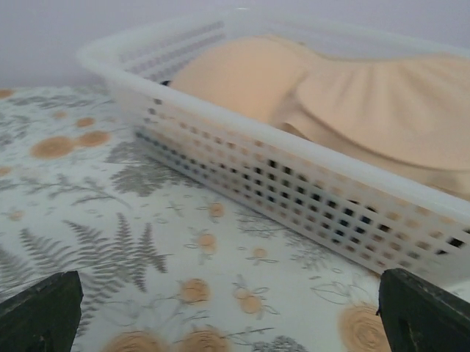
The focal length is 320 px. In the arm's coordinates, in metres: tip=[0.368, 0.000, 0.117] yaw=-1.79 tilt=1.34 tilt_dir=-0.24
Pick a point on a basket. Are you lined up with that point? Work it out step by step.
Basket: at (384, 220)
Where the gripper would land, going straight down: below the picture
Error right in the picture: about 0.092 m
Error up in the picture: about 0.072 m
Picture right, in the arm's axes = (cos(yaw), sin(yaw)) = (cos(-1.79), sin(-1.79)) = (-0.217, -0.976)
Picture up, in the arm's axes = (-sin(yaw), cos(yaw)) = (0.976, -0.217)
Move = error right * picture right + error up * picture up = 0.092 * (-0.217, -0.976) + 0.072 * (0.976, -0.217) = (0.050, -0.105) m
Target = tip + move = (0.368, 0.000) + (0.050, -0.105) = (0.418, -0.105) m
Distance to move = sqrt(0.050^2 + (-0.105)^2) = 0.116 m
Lined up (within 0.02 m)? 0.116 >= 0.02, so no
